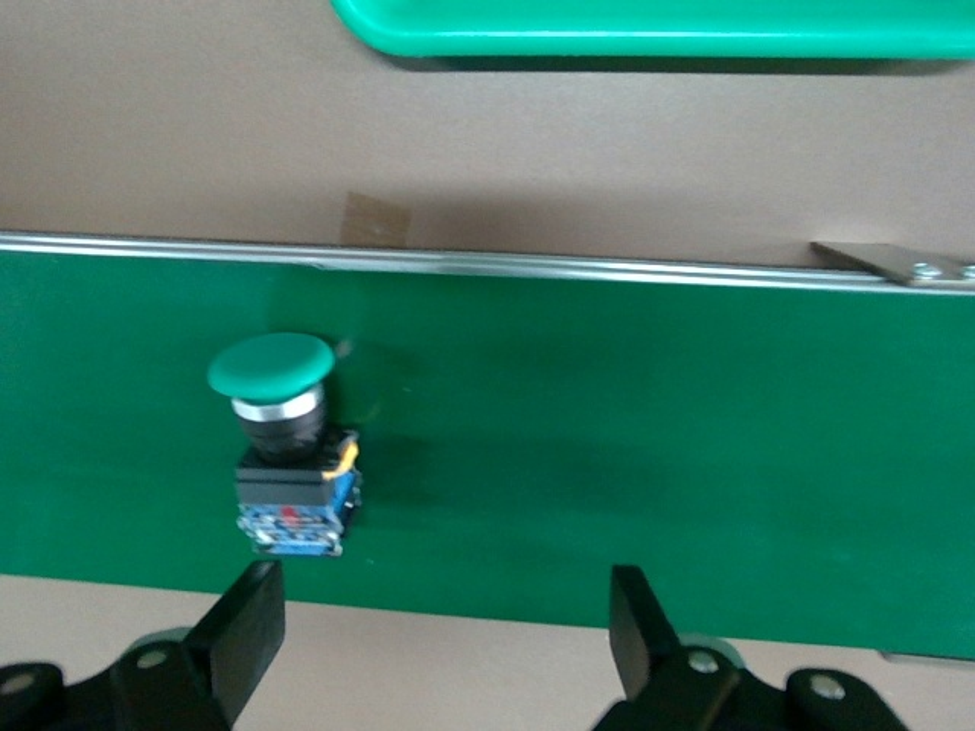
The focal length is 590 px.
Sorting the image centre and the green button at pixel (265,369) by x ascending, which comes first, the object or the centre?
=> The object
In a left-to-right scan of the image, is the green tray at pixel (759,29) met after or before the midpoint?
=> After
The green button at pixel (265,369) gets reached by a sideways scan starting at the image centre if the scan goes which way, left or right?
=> Left
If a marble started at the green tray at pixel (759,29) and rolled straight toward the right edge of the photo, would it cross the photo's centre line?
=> No
